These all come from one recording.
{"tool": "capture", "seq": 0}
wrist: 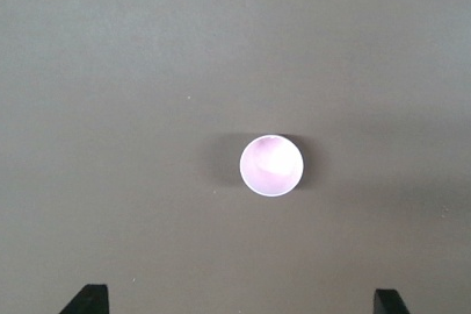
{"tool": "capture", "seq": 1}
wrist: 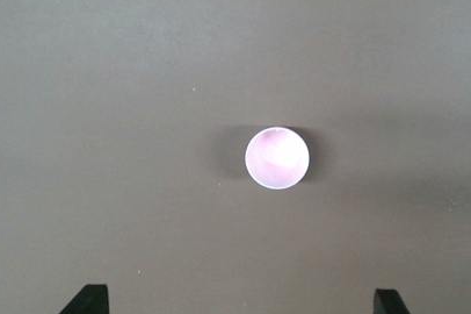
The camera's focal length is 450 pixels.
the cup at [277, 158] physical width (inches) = 3.4
